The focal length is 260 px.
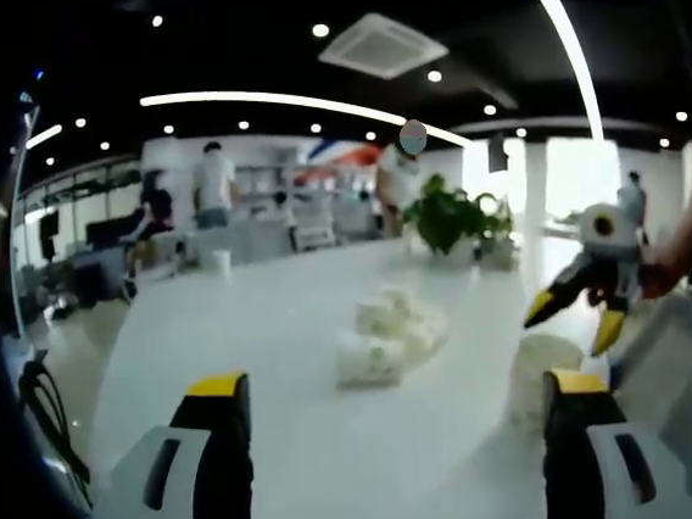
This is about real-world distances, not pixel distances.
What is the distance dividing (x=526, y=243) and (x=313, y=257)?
125.2cm

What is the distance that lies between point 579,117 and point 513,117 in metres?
1.358

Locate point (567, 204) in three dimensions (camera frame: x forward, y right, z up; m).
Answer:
(3.686, 4.304, 1.163)

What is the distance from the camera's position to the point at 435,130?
16.750 feet

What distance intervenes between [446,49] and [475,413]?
8.779 ft

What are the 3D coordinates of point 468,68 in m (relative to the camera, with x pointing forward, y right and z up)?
(2.512, 1.504, 2.606)

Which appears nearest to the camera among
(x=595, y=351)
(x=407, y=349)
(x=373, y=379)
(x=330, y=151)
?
(x=595, y=351)

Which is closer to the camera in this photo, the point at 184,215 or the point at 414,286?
the point at 414,286

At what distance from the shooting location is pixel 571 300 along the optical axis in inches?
7.85

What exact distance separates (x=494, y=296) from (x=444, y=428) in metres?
0.452

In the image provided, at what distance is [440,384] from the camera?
30.2cm

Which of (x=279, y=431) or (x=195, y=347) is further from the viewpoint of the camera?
(x=195, y=347)

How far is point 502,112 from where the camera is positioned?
146.06 inches

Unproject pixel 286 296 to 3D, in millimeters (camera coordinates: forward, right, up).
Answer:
(669, -157, -96)

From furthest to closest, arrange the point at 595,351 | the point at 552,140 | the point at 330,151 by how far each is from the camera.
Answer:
the point at 330,151
the point at 552,140
the point at 595,351

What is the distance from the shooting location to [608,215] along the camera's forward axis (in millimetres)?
159

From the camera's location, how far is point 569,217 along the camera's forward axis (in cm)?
289.5

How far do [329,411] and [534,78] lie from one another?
417.3 cm

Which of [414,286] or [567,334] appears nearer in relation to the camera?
[567,334]

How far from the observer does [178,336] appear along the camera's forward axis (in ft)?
1.467

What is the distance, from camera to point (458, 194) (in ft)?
2.748

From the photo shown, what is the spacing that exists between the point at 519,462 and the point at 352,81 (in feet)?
14.136

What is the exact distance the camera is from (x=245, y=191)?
15.692 feet
